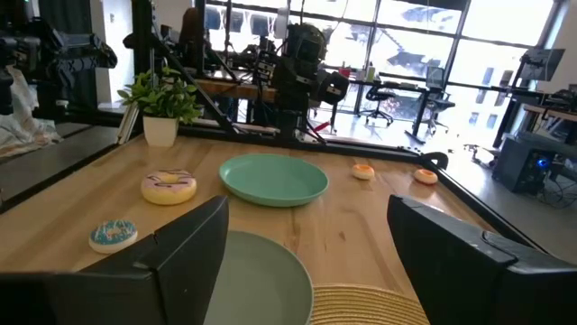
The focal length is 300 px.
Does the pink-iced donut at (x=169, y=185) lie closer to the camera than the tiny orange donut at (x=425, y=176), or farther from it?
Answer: closer
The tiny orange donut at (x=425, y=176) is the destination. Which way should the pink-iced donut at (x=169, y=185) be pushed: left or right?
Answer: right
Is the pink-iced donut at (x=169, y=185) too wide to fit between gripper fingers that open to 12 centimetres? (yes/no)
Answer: no
